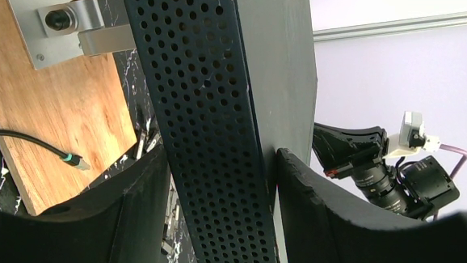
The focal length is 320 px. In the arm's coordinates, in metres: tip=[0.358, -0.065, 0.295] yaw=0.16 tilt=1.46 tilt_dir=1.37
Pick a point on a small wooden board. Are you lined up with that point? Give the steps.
Small wooden board: pixel (69, 104)
Spot straight below the gripper: left of the image
Offset right in the image ≈ 0.170 m
Offset up in the image ≈ 0.110 m
Image right, in the arm's axes = (cos(yaw), sin(yaw)) = (cos(0.16), sin(0.16)) = (0.987, 0.159)
Image up, in the arm's axes = (-sin(yaw), cos(yaw)) = (-0.159, 0.987)
Move = offset right * image right + offset up * image up = 0.170 * (0.987, 0.159) + 0.110 * (-0.159, 0.987) = (0.150, 0.136) m
Goal = tip + move = (0.358, -0.065) + (0.150, 0.136) = (0.508, 0.071) m
Distance to move = sqrt(0.150^2 + 0.136^2) = 0.202 m
Lined up (within 0.02 m)? 0.202 >= 0.02, so no
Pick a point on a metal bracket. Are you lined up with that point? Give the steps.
Metal bracket: pixel (62, 28)
Spot straight below the gripper: left of the image
Offset right in the image ≈ 0.099 m
Offset up in the image ≈ 0.175 m
Image right, in the arm's axes = (cos(yaw), sin(yaw)) = (cos(0.16), sin(0.16)) = (0.987, 0.159)
Image up, in the arm's axes = (-sin(yaw), cos(yaw)) = (-0.159, 0.987)
Move = offset right * image right + offset up * image up = 0.099 * (0.987, 0.159) + 0.175 * (-0.159, 0.987) = (0.070, 0.188) m
Goal = tip + move = (0.358, -0.065) + (0.070, 0.188) = (0.428, 0.123) m
Distance to move = sqrt(0.070^2 + 0.188^2) = 0.201 m
Lined up (within 0.02 m)? 0.201 >= 0.02, so no
